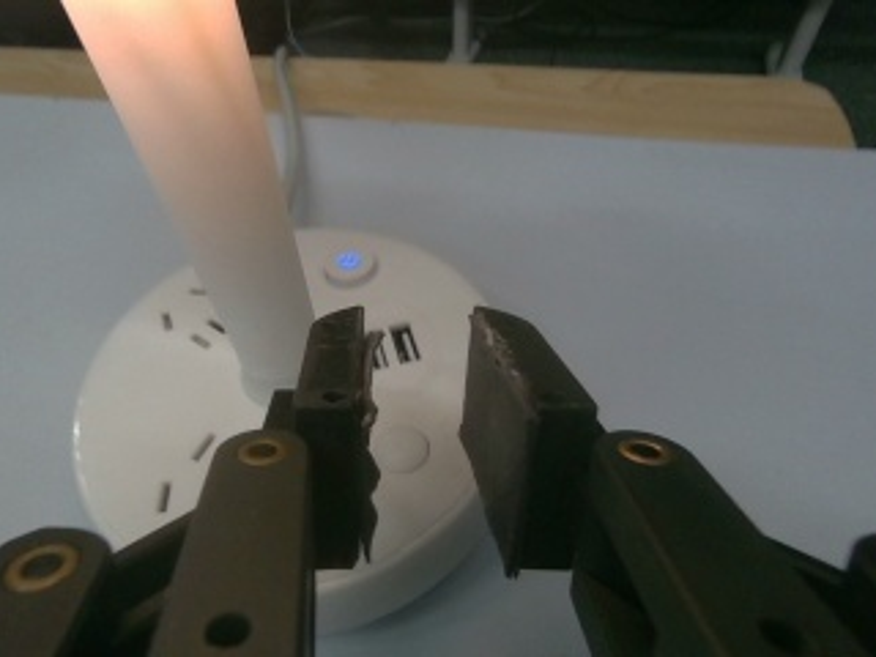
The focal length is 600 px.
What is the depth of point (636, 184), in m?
0.237
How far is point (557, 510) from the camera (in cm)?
7.7
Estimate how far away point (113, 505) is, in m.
0.138
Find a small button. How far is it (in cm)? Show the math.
Location: (401, 444)
Edge pixels: (401, 425), (401, 472)
Size in the image = 472 − 425 = 47 px
Actual size ≈ 1.1 cm
Depth = focal length × actual size / size in the image = 600 × 1.1 / 47 = 14.0 cm
